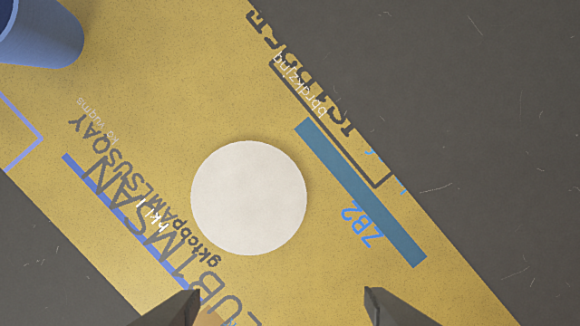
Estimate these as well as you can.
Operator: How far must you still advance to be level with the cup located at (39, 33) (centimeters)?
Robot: 9.0 cm
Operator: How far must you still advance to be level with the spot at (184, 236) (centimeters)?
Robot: 14.1 cm
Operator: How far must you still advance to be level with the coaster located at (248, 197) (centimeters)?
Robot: 13.9 cm
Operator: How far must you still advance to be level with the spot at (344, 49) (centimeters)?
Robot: 15.0 cm
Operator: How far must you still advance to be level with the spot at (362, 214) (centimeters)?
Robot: 14.2 cm
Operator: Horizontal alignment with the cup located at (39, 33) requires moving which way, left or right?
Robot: left
